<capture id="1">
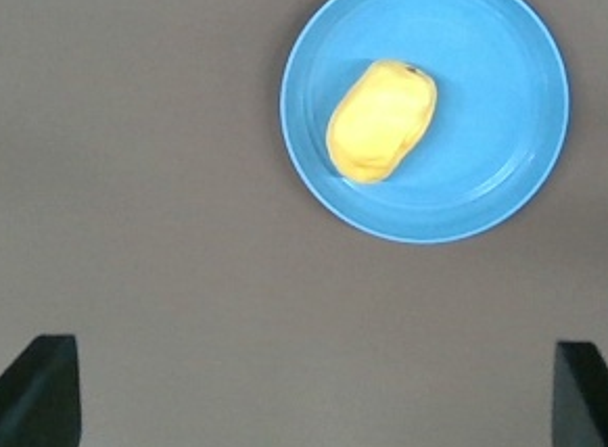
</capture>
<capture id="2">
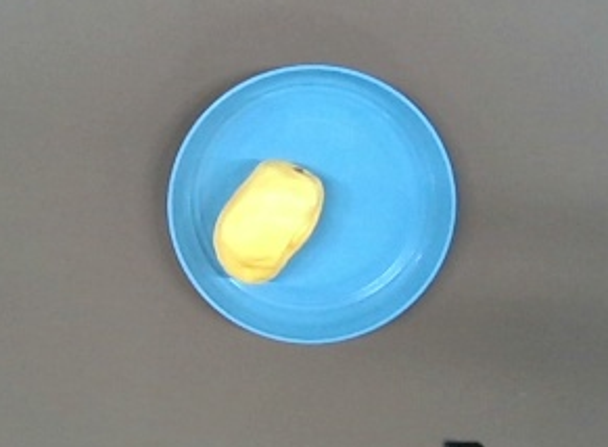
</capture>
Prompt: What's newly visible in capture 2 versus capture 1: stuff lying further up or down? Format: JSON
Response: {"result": "up"}

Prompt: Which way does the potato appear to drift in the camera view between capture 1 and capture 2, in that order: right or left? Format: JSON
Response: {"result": "left"}

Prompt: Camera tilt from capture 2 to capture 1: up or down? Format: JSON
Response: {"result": "down"}

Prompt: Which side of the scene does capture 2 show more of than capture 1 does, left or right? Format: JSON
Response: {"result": "right"}

